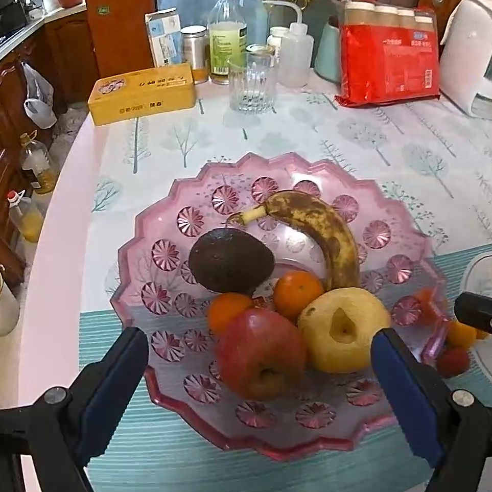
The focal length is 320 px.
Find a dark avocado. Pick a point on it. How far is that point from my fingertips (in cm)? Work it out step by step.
Where the fingertips would meet: pixel (255, 330), depth ≈ 13.1 cm
Dark avocado: pixel (227, 259), depth ≈ 25.7 cm
Forward = object depth − fingertip depth = 25.7 − 13.1 = 12.6 cm
Right of the fingertips ≈ -2.3 cm
Down from the fingertips ≈ -2.5 cm
Distance = √(forward² + right² + down²) = √(12.6² + (-2.3)² + (-2.5)²) = 13.0 cm
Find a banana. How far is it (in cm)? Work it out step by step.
Location: (296, 209)
Edges: (265, 201), (358, 270)
Size in the image = √((358 − 265)² + (270 − 201)²) = 116 px
Real size ≈ 11.2 cm
Depth = focal length × real size ÷ size in the image = 320 × 11.2 ÷ 116 = 30.9 cm
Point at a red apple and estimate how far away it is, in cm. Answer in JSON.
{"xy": [261, 349], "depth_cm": 19.6}
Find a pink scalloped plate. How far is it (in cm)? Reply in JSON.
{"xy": [159, 299], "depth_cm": 25.3}
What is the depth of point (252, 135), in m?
0.450
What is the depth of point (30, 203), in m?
1.119
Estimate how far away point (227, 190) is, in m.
0.314
